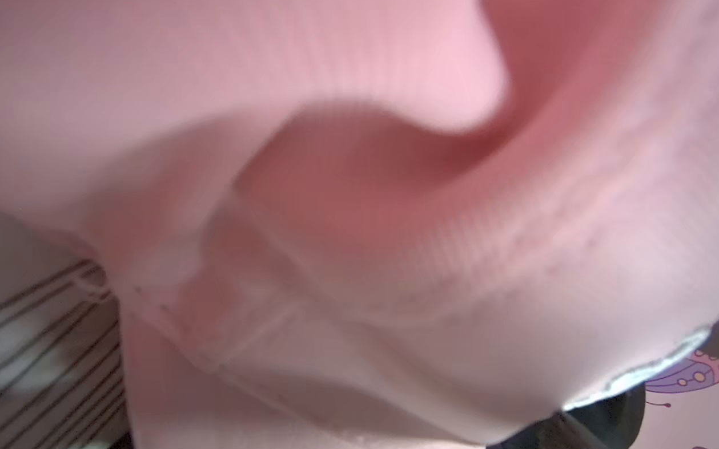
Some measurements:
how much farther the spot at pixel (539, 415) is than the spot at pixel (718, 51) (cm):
2.9
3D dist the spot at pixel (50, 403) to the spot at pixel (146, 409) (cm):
1.9
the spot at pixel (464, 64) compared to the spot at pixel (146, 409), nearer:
spot at pixel (464, 64)
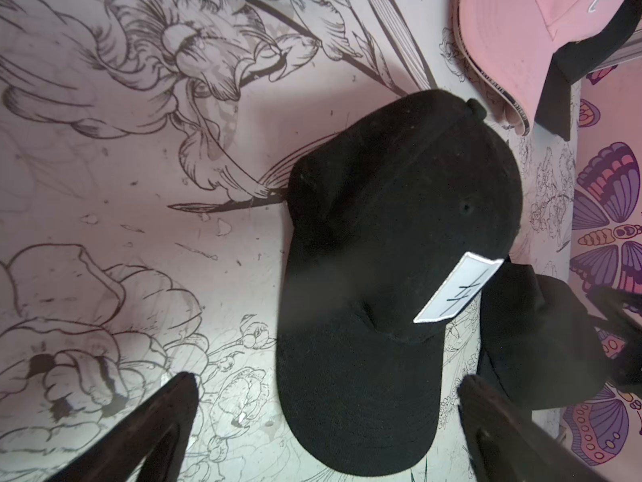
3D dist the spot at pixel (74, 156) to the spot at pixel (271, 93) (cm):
8.6
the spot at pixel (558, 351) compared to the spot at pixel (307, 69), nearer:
spot at pixel (307, 69)
